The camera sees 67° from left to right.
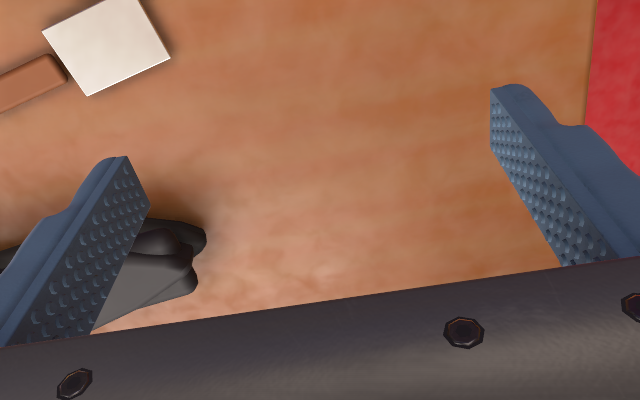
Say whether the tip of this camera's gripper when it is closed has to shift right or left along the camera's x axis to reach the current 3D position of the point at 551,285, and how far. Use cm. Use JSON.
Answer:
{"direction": "right", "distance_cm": 3.3}

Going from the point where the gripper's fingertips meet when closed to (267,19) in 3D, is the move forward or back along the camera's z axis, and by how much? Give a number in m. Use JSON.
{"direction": "forward", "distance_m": 0.239}

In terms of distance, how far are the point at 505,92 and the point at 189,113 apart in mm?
335

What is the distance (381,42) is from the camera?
0.408m

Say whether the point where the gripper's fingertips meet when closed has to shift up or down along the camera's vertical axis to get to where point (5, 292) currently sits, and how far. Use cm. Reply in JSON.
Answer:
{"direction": "down", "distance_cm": 3.5}

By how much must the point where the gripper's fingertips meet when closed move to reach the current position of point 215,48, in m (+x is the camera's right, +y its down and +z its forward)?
(-0.082, -0.109, 0.247)

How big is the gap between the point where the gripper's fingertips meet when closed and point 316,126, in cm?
29.3

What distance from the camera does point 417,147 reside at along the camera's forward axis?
460 mm

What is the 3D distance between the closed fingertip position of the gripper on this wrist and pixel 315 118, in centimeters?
29.1

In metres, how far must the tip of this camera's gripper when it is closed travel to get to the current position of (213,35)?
0.281

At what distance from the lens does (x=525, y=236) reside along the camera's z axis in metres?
0.525

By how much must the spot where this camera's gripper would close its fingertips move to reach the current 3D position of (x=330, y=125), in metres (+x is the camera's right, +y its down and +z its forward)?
(0.013, -0.052, 0.289)

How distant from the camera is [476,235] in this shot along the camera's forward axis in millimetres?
518

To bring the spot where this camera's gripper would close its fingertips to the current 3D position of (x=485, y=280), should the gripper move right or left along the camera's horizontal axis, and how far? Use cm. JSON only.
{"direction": "right", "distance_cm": 2.6}

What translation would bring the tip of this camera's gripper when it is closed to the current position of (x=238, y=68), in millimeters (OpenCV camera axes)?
(-65, -95, 257)

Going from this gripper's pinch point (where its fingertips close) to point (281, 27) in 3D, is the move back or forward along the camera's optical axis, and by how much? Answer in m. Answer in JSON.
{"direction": "forward", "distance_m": 0.243}

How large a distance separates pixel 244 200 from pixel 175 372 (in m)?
0.415

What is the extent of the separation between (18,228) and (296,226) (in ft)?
0.873

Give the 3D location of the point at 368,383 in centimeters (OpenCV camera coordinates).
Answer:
(0.6, 2.1, 5.6)

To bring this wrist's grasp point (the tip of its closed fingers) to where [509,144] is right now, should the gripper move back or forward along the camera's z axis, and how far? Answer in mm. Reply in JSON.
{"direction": "back", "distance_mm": 21}
